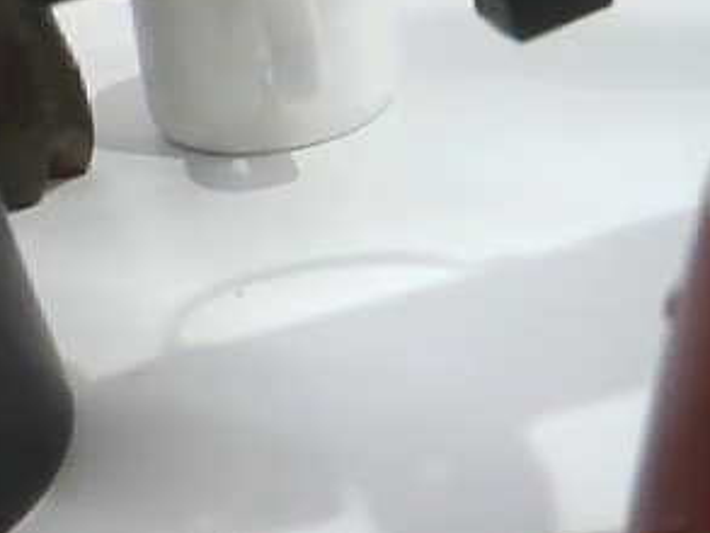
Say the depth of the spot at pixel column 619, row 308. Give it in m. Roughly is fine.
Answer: 0.29 metres
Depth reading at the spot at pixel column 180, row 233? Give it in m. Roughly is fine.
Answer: 0.35 metres
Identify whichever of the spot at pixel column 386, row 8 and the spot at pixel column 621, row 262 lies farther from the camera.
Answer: the spot at pixel column 386, row 8
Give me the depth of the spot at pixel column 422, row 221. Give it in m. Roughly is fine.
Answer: 0.34 metres
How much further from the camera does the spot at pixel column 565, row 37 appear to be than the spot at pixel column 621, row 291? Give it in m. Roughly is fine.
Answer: 0.15 metres
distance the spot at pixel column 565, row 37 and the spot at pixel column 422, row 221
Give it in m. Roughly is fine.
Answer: 0.14 metres
